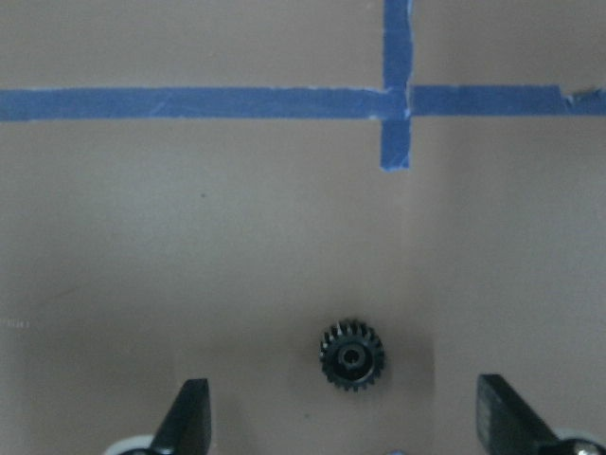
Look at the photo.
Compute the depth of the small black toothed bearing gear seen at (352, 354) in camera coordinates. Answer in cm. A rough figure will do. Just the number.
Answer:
15
